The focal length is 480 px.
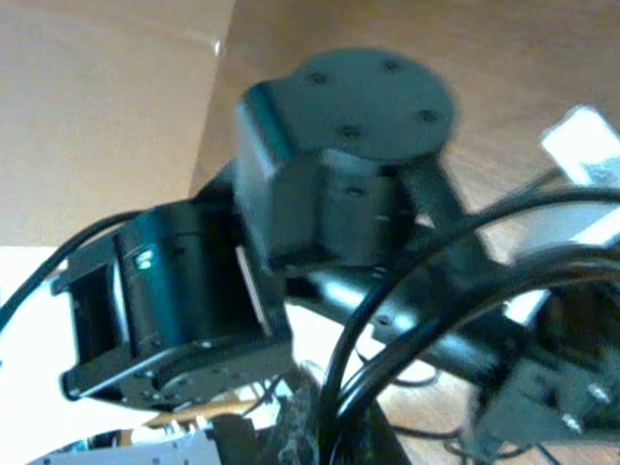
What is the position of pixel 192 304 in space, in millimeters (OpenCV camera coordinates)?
(-42, 26, 177)

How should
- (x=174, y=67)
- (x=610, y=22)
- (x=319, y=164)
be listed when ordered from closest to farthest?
(x=319, y=164)
(x=610, y=22)
(x=174, y=67)

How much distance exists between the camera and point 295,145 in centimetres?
14.2

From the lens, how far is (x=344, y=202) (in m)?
0.153

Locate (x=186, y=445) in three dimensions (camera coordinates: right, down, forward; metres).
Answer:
(-0.107, 0.187, 0.427)

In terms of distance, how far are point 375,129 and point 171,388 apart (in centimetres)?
12.2

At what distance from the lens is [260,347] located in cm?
18.0

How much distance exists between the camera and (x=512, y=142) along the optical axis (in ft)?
1.267

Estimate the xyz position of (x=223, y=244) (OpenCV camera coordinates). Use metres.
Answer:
(-0.034, 0.005, 0.192)

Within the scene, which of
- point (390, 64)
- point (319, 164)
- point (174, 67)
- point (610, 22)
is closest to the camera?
point (319, 164)

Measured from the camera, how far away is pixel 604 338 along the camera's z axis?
17.3 centimetres

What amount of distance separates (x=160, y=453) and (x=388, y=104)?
368mm

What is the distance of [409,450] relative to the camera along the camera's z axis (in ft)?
1.531

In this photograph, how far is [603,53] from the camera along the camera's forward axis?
0.329m

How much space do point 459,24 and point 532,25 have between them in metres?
0.077

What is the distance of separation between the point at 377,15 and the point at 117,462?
1.633 ft

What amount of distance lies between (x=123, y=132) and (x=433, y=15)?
0.576 meters

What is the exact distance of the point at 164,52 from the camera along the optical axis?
2.648ft

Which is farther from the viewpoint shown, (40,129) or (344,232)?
(40,129)

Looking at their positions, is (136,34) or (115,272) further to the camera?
(136,34)

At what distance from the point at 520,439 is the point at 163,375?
14.5cm

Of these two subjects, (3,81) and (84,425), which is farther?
(3,81)

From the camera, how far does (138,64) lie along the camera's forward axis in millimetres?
797
